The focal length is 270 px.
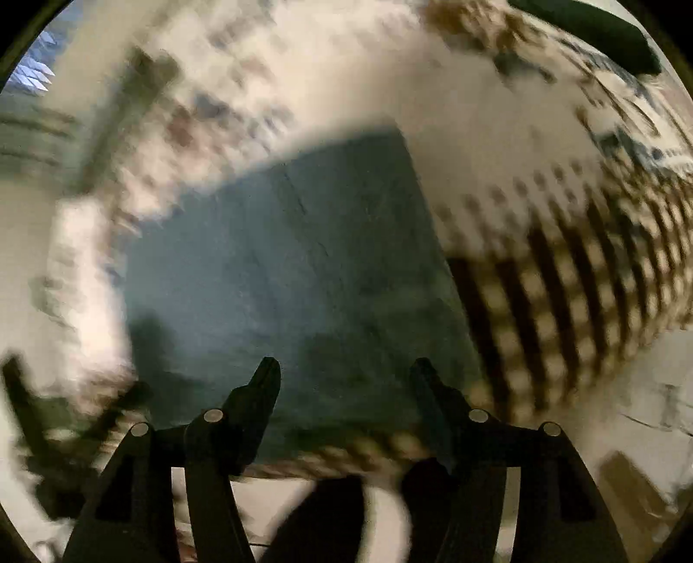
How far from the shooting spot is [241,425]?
71mm

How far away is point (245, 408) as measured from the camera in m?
0.077

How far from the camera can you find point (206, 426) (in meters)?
0.064

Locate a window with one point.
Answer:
(35, 78)
